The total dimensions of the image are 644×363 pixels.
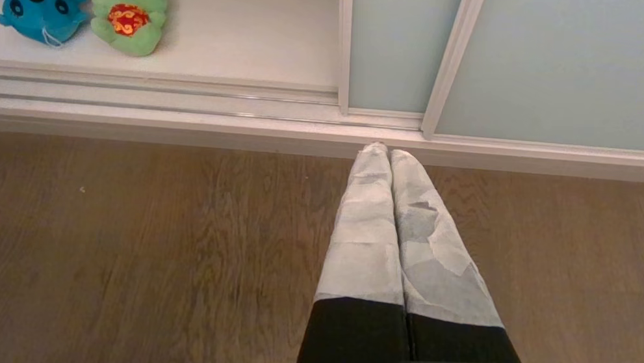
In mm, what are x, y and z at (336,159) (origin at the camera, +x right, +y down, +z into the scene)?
(31, -45, 835)

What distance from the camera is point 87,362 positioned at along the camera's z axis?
0.678m

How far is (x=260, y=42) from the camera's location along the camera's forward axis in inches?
33.84

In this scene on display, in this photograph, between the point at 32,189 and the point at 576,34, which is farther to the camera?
the point at 32,189

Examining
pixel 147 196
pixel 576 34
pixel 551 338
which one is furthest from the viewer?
pixel 147 196

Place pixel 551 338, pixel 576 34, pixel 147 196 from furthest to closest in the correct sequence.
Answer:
pixel 147 196 > pixel 551 338 > pixel 576 34

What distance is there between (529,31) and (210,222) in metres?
0.601

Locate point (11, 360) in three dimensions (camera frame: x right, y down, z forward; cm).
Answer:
(-48.9, 28.2, 68.1)

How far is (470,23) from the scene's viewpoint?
20.29 inches

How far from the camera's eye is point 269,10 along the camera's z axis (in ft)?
2.942

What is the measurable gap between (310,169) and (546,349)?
527 mm

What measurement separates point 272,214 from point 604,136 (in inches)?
24.05

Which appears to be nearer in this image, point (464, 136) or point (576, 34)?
point (576, 34)

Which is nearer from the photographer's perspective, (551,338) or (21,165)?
(551,338)

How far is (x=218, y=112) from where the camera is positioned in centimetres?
80.0

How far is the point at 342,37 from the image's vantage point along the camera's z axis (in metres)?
0.619

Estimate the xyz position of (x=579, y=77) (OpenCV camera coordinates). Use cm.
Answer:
(37.8, -15.2, 58.6)

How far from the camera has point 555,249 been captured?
753mm

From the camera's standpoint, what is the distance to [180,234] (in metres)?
0.770

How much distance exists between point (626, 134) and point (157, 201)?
85.5 centimetres

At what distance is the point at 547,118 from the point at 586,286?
0.317 metres

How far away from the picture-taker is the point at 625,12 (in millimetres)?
483

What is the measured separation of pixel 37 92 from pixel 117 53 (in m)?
0.163
